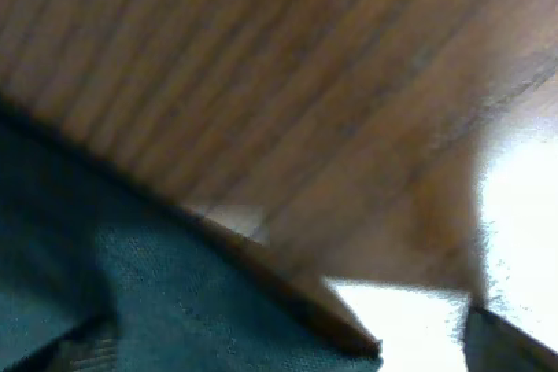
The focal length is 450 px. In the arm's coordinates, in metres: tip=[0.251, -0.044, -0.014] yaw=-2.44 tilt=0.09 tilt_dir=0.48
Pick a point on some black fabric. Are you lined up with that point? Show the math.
Black fabric: at (10, 245)
Spot straight below the gripper: (288, 341)
Error right in the image ≈ -0.059 m
Error up in the image ≈ 0.021 m
Image right, in the arm's axes = (cos(yaw), sin(yaw)) = (cos(-2.44), sin(-2.44)) = (-0.764, -0.645)
Image up, in the arm's axes = (-sin(yaw), cos(yaw)) = (0.645, -0.764)
Move = error right × image right + error up × image up = -0.059 × (-0.764, -0.645) + 0.021 × (0.645, -0.764) = (0.059, 0.022) m
Goal = tip + move = (0.251, -0.044) + (0.059, 0.022) = (0.310, -0.022) m
Distance to move = √(0.059² + 0.022²) = 0.063 m
Lined up (within 0.02 m)? 0.063 ≥ 0.02, so no
